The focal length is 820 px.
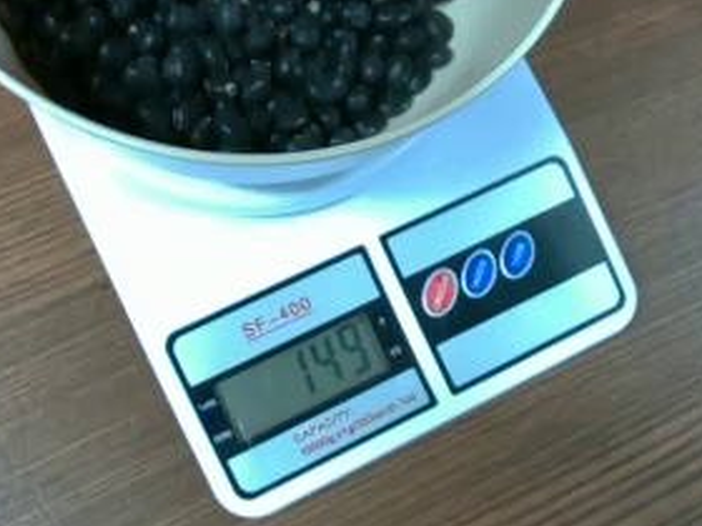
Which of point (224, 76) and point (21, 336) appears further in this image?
point (21, 336)

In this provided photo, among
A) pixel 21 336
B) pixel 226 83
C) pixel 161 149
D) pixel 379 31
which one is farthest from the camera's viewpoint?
pixel 21 336

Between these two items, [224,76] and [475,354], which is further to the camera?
[475,354]

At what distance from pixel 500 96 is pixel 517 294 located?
6.6 centimetres

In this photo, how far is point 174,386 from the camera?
0.810ft

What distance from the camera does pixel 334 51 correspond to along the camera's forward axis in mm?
240

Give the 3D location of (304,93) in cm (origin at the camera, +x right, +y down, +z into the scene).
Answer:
(-1.3, -4.7, 23.1)

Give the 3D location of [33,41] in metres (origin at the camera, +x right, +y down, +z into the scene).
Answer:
(-0.084, -0.059, 0.223)

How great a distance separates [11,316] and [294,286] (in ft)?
0.30

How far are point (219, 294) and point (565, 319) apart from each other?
0.11m

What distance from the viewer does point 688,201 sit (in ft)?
0.98

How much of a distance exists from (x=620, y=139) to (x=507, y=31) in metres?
0.10

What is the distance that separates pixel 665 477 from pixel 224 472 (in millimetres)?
152

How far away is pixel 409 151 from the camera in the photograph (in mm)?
265

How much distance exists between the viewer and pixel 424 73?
24.4cm

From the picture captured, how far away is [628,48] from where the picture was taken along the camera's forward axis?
12.11 inches

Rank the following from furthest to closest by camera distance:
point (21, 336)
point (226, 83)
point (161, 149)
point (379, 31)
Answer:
point (21, 336)
point (379, 31)
point (226, 83)
point (161, 149)

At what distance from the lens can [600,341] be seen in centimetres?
28.4

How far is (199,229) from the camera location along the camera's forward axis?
0.829 feet

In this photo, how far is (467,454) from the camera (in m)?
0.27

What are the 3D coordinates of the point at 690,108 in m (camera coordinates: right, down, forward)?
(0.128, -0.058, 0.306)

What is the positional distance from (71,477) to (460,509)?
0.13 metres

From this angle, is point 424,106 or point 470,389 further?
point 470,389
